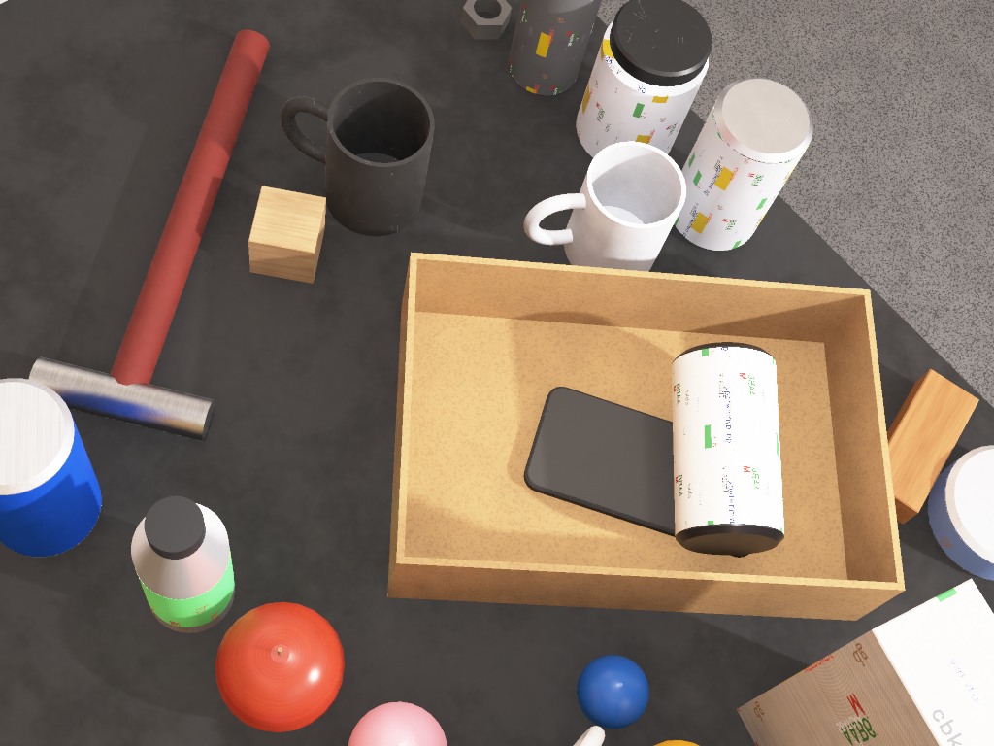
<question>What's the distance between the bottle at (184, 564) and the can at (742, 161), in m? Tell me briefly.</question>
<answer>Somewhere around 0.425 metres.</answer>
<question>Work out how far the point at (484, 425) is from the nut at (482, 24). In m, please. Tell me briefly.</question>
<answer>Somewhere around 0.314 metres.</answer>
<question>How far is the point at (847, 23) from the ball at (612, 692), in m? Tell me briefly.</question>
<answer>About 1.443 metres apart.</answer>
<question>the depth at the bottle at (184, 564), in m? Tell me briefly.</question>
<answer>Approximately 0.688 metres.</answer>
